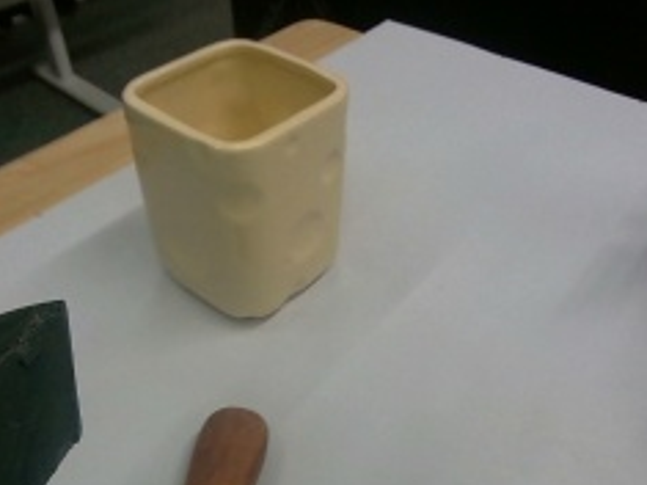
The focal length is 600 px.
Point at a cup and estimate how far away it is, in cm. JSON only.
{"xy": [235, 111], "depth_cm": 31.8}
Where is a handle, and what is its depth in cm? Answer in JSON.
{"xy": [235, 434], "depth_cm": 25.4}
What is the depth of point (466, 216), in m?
0.39
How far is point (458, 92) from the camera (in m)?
0.50
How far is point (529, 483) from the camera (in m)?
0.26
